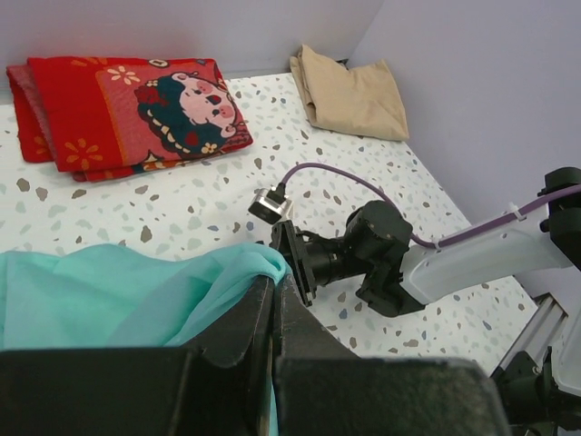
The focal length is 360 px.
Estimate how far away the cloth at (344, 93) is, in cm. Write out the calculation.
Real size: about 24.8 cm
Endpoints: (296, 84), (402, 104)
Size in pixels = sqrt((402 - 296)^2 + (104 - 84)^2) = 108 px
Depth = focal length * real size / size in pixels = 360 * 24.8 / 108 = 82.7 cm
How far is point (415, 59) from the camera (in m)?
0.807
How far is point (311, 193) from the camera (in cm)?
62.4
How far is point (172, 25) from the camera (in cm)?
56.2
